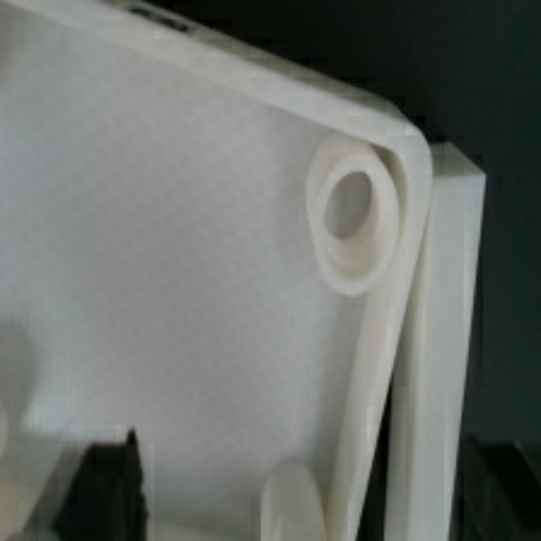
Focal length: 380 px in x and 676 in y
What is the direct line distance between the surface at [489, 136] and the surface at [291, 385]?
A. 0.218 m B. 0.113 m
B
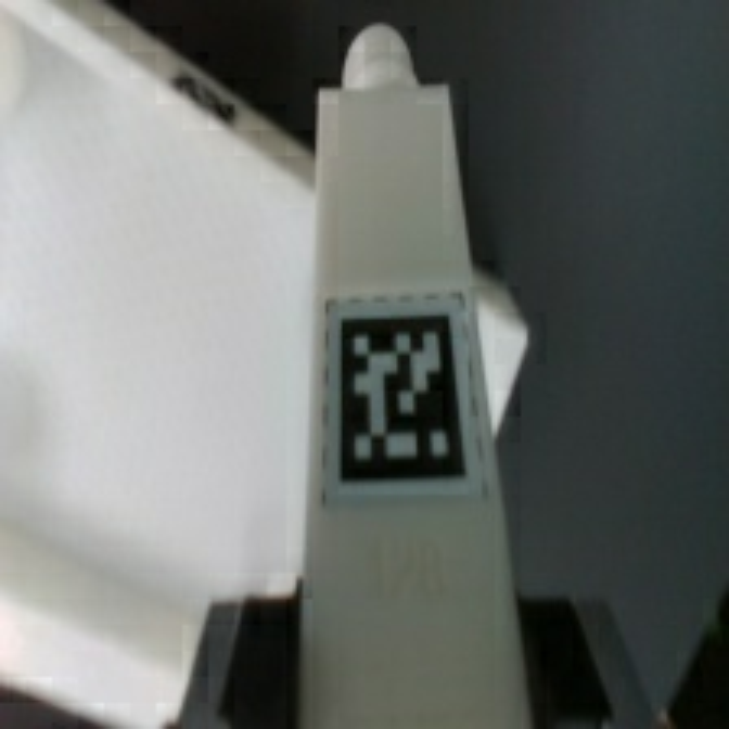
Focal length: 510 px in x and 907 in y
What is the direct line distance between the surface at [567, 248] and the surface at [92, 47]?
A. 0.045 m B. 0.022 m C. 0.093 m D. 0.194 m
D
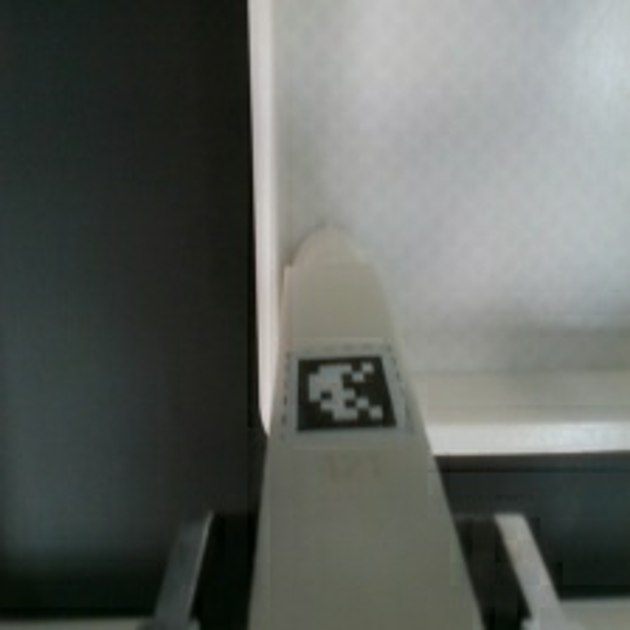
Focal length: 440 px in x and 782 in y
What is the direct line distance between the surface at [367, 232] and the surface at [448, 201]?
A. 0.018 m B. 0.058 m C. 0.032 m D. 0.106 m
C
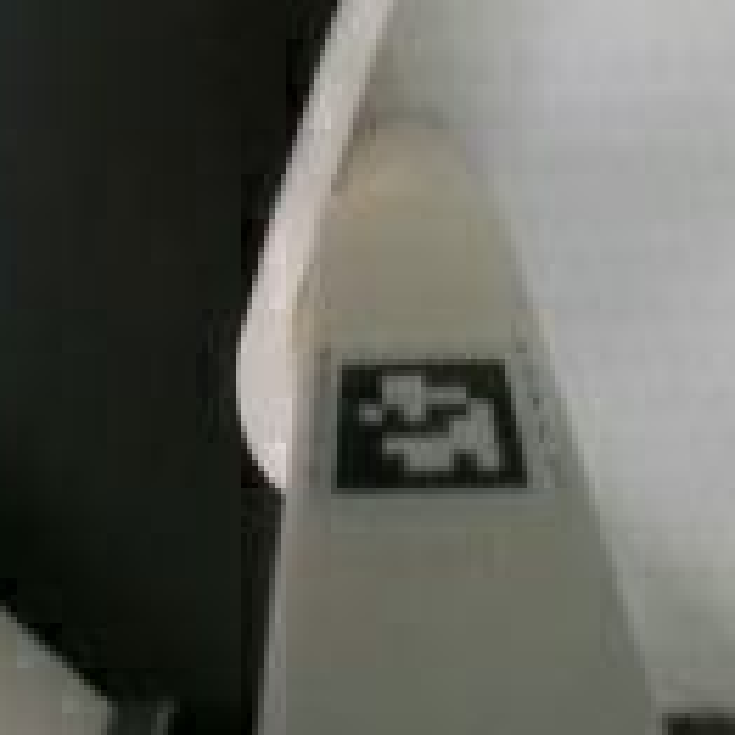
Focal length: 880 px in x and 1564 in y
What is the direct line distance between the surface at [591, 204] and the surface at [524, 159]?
0.015 m
